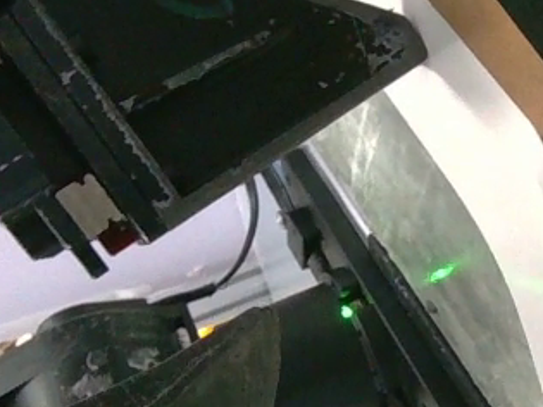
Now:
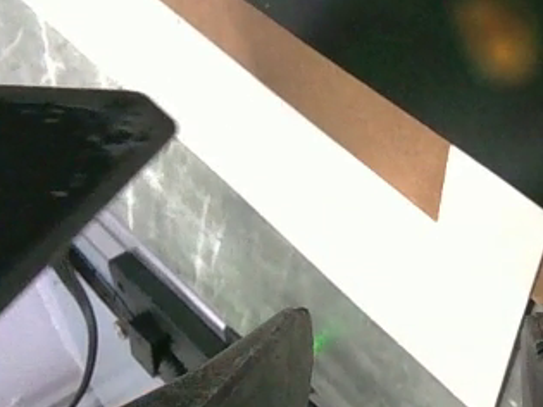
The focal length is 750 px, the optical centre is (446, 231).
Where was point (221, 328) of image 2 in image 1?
[366, 234]
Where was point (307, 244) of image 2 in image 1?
[445, 163]
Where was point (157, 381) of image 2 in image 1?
[311, 275]
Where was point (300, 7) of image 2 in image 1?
out of view
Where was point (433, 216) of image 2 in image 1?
out of view
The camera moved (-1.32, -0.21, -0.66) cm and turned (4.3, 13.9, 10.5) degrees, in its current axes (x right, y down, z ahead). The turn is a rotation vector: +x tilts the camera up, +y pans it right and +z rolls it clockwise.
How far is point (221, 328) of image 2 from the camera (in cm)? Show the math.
Match in image 1: (366, 234)
Lens distortion: small
With the camera's turn undone = (366, 234) rotated by (-4.3, -13.9, -10.5) degrees = (181, 325)
Disparity in x = 181 - 221 = -40 px
Pixels from centre = 181 - 446 = -265 px
Depth = (focal length * move right - pixels from centre * move ahead) / disparity = (750 * (-1.32) - (-265) * (-0.66)) / (-40) = (-990 - 174.9) / (-40) = -1164.9 / (-40) = 29.1 cm
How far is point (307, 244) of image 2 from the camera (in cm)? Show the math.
Match in image 1: (445, 163)
Lens distortion: small
With the camera's turn undone = (445, 163) rotated by (-4.3, -13.9, -10.5) degrees = (253, 237)
Disparity in x = 253 - 307 = -54 px
Pixels from centre = 253 - 446 = -193 px
Depth = (focal length * move right - pixels from centre * move ahead) / disparity = (750 * (-1.32) - (-193) * (-0.66)) / (-54) = (-990 - 127.38) / (-54) = -1117.38 / (-54) = 20.7 cm
